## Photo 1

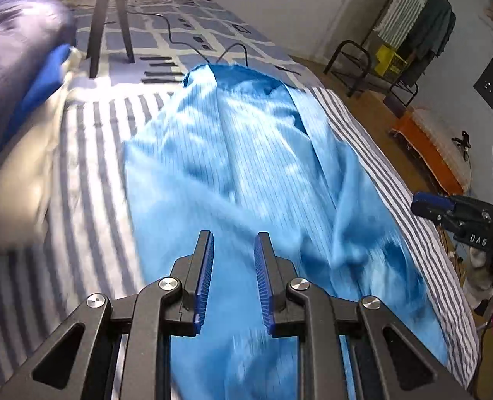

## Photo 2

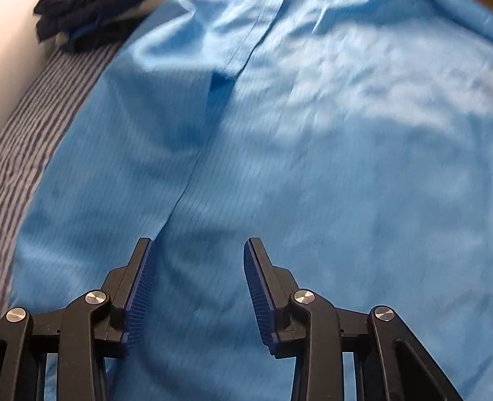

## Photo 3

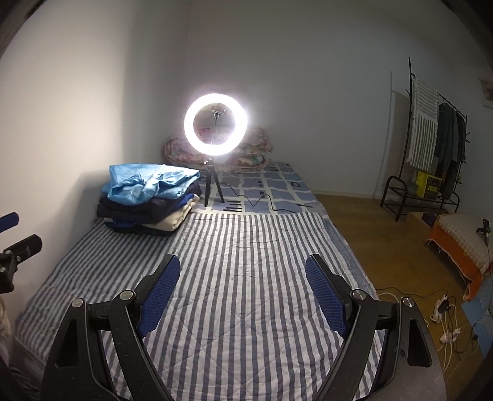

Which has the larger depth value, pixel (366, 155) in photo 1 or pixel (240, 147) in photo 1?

Pixel (366, 155) in photo 1.

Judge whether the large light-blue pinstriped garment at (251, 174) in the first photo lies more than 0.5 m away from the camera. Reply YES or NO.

NO.

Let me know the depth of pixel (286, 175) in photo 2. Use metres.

Around 0.230 m.

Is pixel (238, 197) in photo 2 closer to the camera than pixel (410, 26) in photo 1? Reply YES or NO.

YES.

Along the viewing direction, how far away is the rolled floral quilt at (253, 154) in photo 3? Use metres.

Around 1.299 m.

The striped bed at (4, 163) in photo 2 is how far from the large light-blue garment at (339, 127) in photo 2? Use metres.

Around 0.515 m.

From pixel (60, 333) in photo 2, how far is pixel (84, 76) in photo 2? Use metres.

Around 0.478 m.

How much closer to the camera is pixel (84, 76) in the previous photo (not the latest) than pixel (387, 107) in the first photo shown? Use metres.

1.131 m.

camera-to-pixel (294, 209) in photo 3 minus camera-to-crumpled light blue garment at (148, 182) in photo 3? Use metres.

Around 0.312 m.

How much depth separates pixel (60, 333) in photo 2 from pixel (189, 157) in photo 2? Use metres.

Around 0.198 m.

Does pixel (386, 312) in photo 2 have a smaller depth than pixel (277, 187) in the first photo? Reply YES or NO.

YES.

